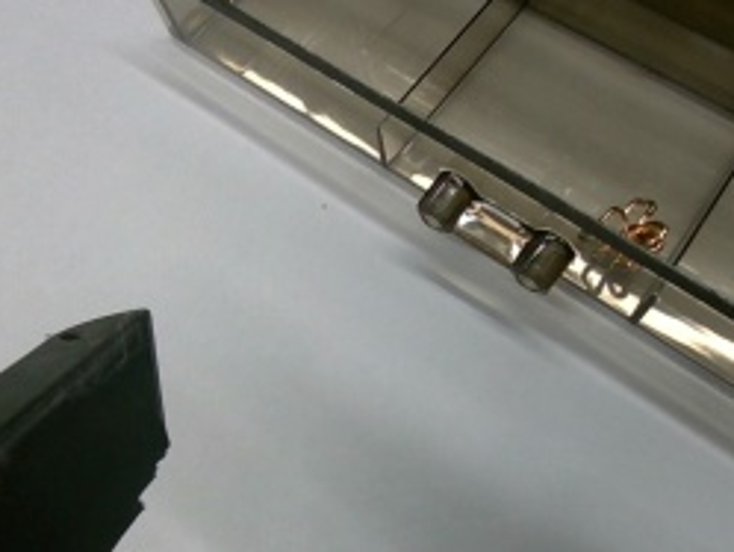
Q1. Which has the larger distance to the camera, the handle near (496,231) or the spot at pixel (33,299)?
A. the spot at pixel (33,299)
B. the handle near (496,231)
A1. A

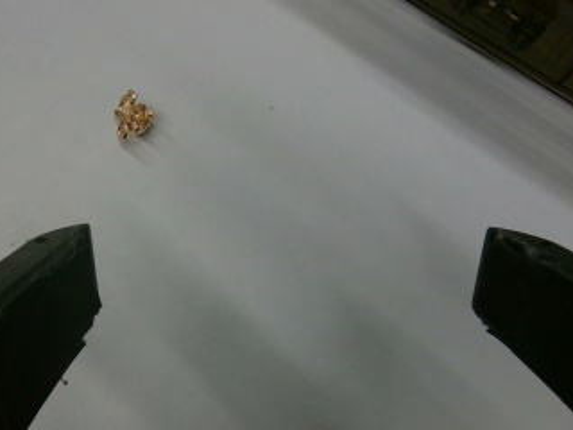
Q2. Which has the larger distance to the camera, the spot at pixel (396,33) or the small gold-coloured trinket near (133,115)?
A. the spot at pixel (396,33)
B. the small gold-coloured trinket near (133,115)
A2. A

